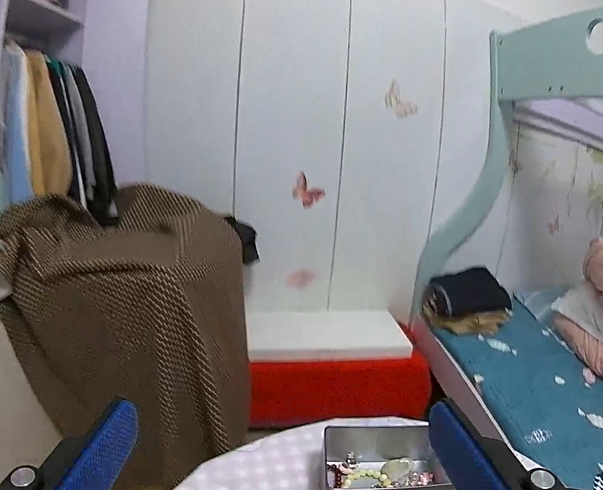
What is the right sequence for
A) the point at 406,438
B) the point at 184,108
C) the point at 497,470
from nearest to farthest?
the point at 497,470 → the point at 406,438 → the point at 184,108

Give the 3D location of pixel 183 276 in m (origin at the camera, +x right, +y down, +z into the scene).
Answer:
(-0.225, 0.056, 0.675)

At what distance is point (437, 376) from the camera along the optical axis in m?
1.251

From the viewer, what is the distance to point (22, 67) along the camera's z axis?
67.4 cm

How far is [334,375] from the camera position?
119.8 centimetres

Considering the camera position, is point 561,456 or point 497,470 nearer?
point 497,470

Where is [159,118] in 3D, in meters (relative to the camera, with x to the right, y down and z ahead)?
(-0.515, -0.486, 1.239)

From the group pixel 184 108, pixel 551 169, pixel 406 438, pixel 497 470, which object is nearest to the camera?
pixel 497 470

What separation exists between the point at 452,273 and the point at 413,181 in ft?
1.356

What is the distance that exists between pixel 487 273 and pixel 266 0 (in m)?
1.366

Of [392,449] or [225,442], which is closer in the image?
[392,449]

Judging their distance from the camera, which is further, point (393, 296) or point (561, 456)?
point (393, 296)

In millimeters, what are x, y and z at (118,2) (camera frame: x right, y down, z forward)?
(-651, -942, 1022)

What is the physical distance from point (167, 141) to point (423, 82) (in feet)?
3.279

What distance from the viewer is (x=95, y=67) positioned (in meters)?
1.077

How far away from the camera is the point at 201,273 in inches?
29.46

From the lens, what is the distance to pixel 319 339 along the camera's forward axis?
128.6cm

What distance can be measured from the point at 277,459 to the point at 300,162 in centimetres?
111.3

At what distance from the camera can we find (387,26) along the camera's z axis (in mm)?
1224

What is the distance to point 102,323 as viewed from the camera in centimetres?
64.9

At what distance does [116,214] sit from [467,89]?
4.738ft

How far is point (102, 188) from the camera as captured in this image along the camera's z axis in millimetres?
1087

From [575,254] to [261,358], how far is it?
65.36 inches
